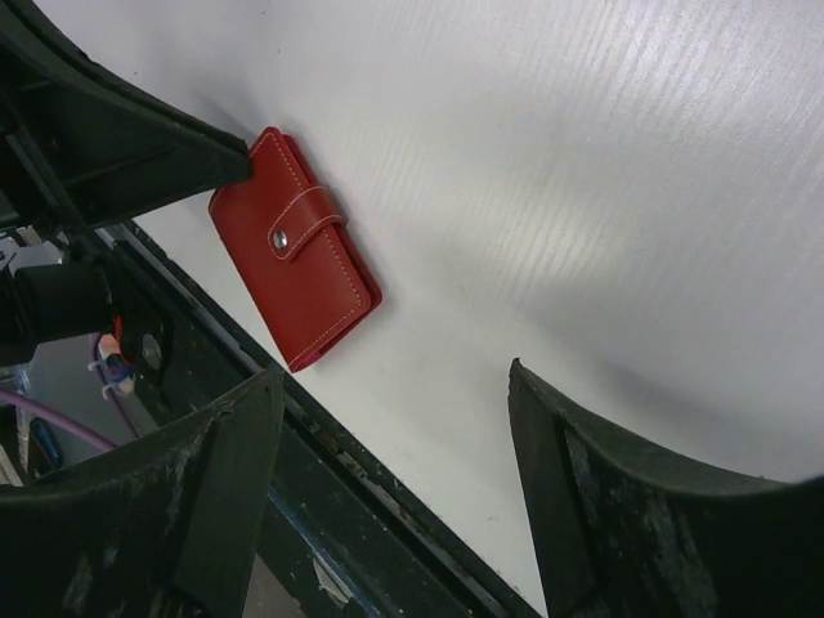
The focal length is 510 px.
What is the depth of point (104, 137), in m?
0.22
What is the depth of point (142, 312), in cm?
40.1
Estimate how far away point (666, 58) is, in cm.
14.8
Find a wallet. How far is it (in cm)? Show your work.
Pixel: (278, 222)
Edges: (252, 172), (340, 338)
Apparent size = sqrt((340 - 252)^2 + (338 - 172)^2) = 188 px
Actual size ≈ 9.7 cm
Depth = focal length * actual size / apparent size = 510 * 9.7 / 188 = 26.3 cm
